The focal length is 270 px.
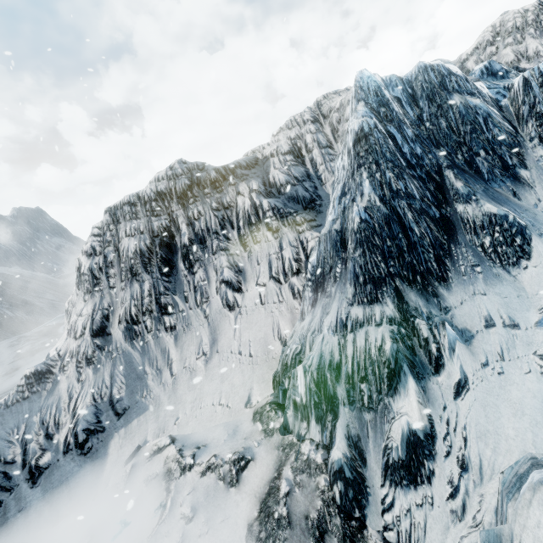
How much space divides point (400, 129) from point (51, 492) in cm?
921

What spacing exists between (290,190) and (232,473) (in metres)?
6.85

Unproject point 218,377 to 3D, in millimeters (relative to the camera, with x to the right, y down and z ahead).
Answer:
(-1087, 2166, 5566)

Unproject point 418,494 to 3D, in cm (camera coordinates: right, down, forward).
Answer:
(141, 213, 260)

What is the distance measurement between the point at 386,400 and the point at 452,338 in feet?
3.54

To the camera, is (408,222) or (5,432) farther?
(5,432)

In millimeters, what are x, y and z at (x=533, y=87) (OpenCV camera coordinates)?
(4749, -3333, 4926)

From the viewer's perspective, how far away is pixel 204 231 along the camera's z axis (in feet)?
25.0

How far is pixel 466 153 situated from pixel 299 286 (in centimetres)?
411

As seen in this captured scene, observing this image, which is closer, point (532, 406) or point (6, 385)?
point (532, 406)

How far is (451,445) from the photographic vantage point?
2.70m

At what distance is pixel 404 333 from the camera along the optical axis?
3.57 m

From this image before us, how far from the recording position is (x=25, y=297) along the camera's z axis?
2345 cm

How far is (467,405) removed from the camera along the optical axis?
112 inches

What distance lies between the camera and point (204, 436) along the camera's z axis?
15.0ft

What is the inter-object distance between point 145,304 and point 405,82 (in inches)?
327

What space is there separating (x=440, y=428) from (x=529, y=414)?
29.9 inches

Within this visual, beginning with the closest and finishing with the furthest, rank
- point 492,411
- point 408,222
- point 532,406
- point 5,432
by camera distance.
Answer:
point 532,406, point 492,411, point 408,222, point 5,432

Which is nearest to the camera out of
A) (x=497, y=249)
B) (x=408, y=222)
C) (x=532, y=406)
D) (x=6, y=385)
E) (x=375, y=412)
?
(x=532, y=406)

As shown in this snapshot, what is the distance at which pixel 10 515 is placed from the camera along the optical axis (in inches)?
171

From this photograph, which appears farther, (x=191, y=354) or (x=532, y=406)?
(x=191, y=354)

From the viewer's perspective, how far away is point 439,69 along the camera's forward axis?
6105mm

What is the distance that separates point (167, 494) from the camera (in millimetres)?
3838
